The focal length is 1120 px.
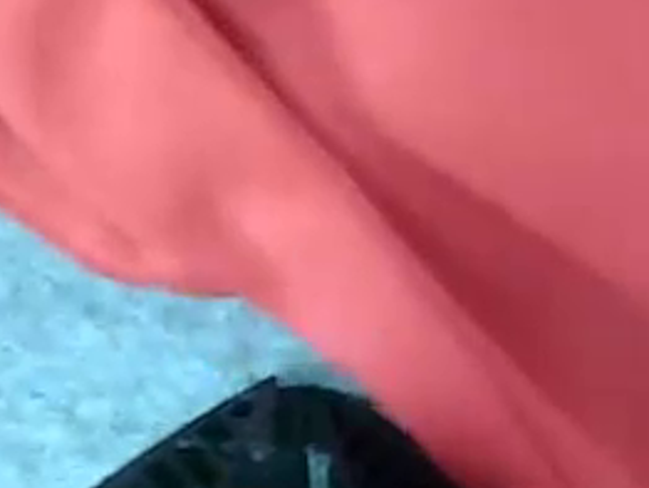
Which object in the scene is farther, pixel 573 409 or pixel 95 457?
pixel 95 457

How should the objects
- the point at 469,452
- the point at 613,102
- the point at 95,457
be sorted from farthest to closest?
1. the point at 95,457
2. the point at 469,452
3. the point at 613,102

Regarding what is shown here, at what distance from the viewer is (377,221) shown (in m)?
0.092

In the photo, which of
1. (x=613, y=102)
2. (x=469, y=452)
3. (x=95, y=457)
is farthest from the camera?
(x=95, y=457)

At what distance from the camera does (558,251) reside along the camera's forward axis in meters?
0.092

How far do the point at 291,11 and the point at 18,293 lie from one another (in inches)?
2.04

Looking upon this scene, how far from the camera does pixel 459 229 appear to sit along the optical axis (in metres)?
0.093

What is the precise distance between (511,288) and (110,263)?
35mm

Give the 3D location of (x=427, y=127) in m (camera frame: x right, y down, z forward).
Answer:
(0.008, -0.009, 0.086)

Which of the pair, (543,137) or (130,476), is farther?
(130,476)

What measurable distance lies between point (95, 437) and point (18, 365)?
1.4 cm

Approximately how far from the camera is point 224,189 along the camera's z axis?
0.092 m

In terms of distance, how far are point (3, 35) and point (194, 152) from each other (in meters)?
0.016

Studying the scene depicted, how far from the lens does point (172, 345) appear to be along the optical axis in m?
0.119

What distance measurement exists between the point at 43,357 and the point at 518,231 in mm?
60

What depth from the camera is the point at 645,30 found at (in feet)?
0.250

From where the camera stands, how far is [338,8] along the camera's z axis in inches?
3.20

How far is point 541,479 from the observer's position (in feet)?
0.344

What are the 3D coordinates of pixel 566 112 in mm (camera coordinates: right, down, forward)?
(18, -10, 82)

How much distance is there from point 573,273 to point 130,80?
3.9 centimetres

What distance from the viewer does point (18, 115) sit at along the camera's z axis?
9.0cm

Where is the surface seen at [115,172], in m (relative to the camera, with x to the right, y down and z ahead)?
(-0.017, -0.006, 0.092)
